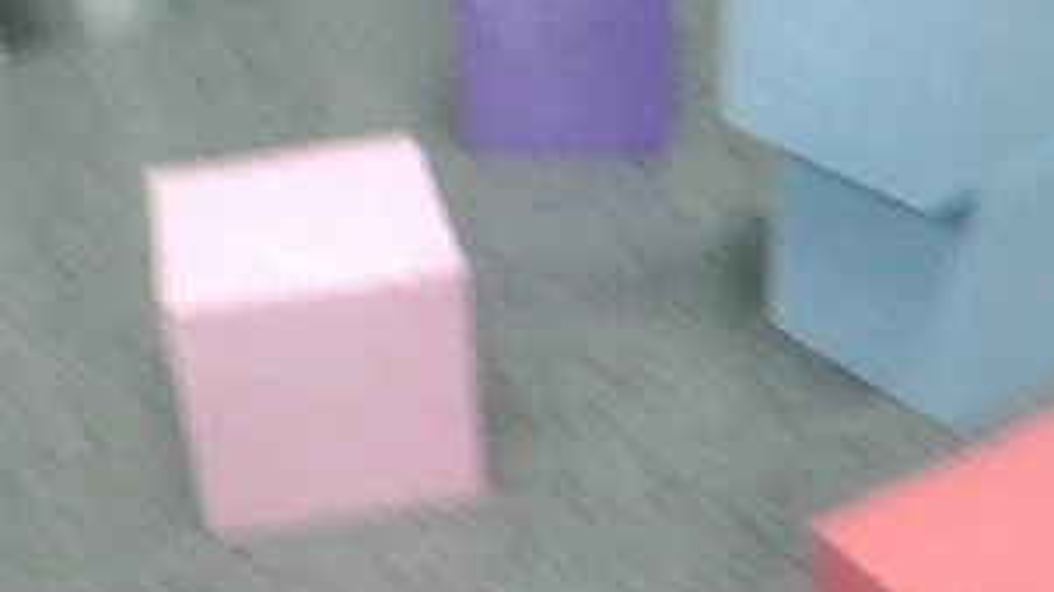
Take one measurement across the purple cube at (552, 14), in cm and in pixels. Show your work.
Real size ≈ 6.2 cm
Opposite edges: (453, 14), (674, 14)
Size in pixels = 674 - 453 = 221 px
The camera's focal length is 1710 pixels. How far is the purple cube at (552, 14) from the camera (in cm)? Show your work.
Distance = focal length * real size / size in pixels = 1710 * 6.2 / 221 = 48.0 cm
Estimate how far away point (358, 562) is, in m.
0.372
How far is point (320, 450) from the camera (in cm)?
37.1
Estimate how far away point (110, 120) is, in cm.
55.7
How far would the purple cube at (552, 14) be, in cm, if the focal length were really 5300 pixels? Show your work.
Distance = focal length * real size / size in pixels = 5300 * 6.2 / 221 = 148.7 cm
